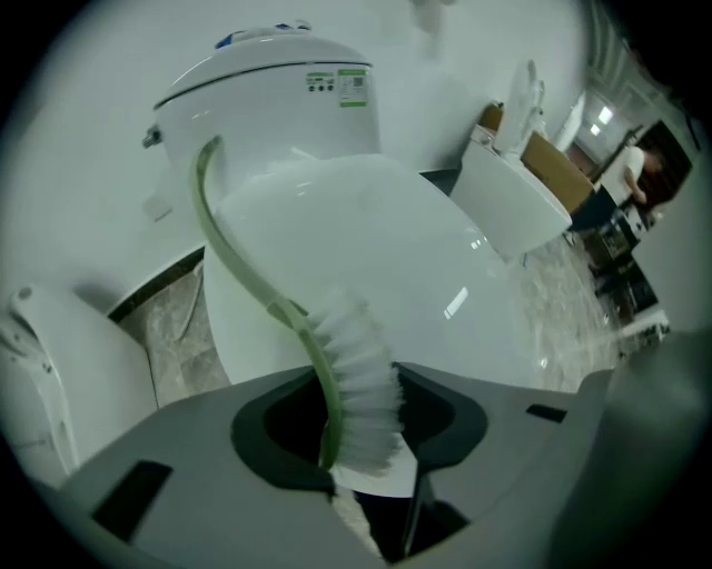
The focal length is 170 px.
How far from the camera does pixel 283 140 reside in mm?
239

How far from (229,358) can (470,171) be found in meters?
1.173

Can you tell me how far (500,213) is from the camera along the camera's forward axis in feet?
2.348

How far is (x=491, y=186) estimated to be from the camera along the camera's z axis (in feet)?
2.209

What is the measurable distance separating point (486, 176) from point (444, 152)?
26.8 centimetres

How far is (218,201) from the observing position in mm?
224

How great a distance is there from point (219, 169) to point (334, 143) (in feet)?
0.727

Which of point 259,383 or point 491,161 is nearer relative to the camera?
point 259,383

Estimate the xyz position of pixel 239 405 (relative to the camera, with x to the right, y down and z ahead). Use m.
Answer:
(-0.045, 0.047, 0.049)

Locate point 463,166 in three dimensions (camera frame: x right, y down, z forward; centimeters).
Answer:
(59.8, -65.7, 73.9)

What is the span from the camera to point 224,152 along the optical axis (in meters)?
0.190

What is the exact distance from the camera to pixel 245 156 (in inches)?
8.66

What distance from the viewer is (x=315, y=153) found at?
28.7cm

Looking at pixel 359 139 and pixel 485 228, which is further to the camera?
pixel 485 228

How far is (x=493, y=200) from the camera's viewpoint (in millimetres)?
708

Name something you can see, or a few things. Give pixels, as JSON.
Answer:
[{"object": "white ceramic toilet", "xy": [445, 279]}, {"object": "white cistern", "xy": [279, 90]}, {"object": "toilet brush", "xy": [358, 372]}, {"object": "handle", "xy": [228, 250]}]

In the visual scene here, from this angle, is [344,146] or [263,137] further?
[344,146]

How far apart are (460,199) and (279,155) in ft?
3.397
